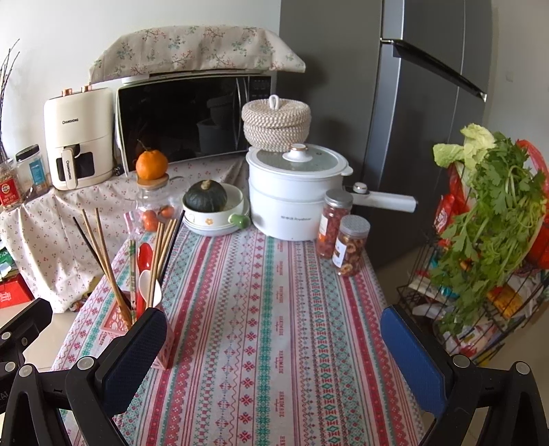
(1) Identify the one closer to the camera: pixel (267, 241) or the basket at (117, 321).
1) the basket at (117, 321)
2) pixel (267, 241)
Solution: 1) the basket at (117, 321)
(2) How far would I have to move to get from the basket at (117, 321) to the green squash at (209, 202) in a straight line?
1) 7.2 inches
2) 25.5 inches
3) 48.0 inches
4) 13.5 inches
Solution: 4) 13.5 inches
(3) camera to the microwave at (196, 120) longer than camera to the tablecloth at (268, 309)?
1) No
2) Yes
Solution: 2) Yes
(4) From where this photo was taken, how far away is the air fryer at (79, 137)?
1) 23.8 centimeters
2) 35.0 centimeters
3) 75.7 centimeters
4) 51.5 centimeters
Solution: 4) 51.5 centimeters
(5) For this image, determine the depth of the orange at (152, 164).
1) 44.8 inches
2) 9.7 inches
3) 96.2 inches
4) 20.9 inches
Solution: 4) 20.9 inches
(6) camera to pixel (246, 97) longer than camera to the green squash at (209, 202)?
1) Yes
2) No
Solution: 1) Yes
